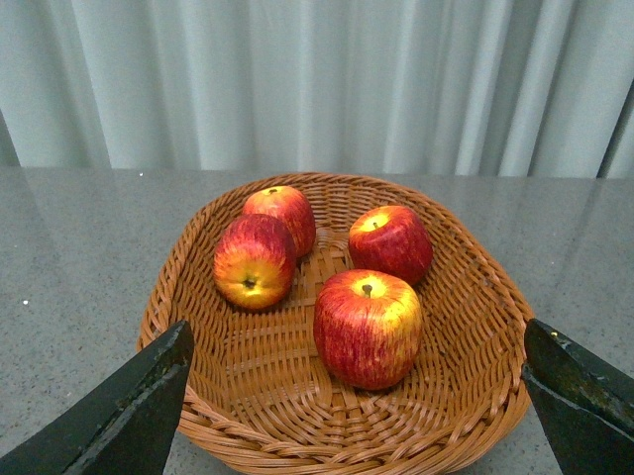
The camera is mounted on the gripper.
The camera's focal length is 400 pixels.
L/R offset to the apple basket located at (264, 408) from the tips (cm)?
4.0cm left
find the forward offset of the apple basket from the fingertips along the gripper's pointing direction
Give it in cm.
roughly 8.1cm
how much up/down does the arm need to go, in the gripper frame, to face the apple basket straight on
Give it in cm.
13.8cm down
